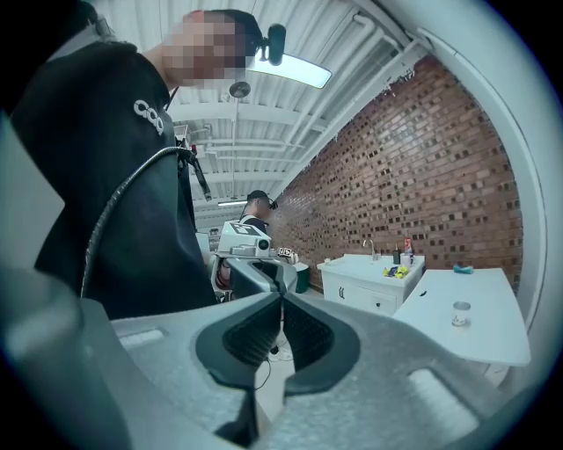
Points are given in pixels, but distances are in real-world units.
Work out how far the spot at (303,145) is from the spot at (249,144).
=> It's about 1.00 meters.
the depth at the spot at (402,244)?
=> It's 1.04 meters away.
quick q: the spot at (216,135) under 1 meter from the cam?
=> no
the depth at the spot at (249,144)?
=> It's about 2.15 meters away.
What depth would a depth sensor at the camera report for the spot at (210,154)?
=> Close to 2.29 meters.
